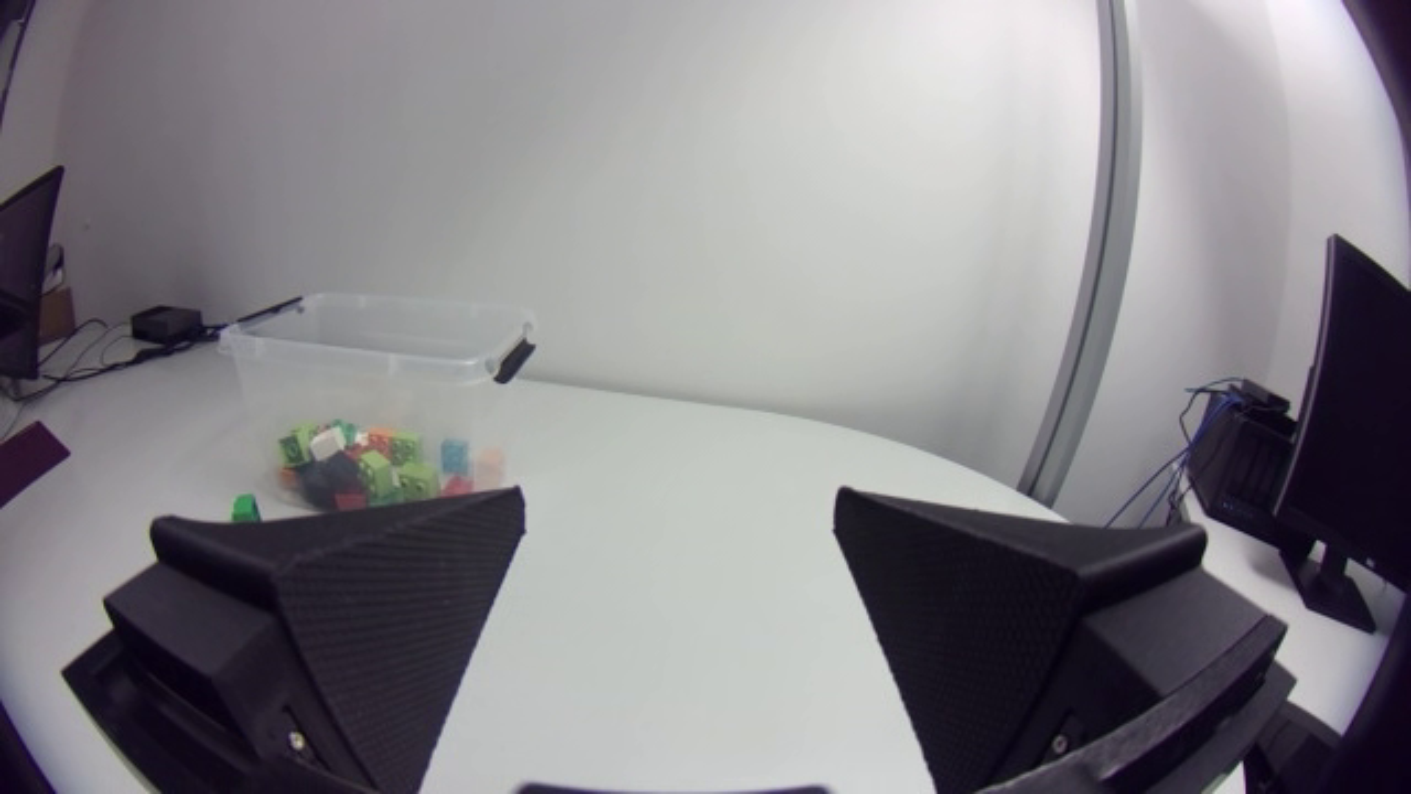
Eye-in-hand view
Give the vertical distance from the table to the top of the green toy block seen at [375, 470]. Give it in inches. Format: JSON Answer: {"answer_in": 3.1}
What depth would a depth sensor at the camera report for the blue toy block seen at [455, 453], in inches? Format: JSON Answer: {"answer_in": 13.9}
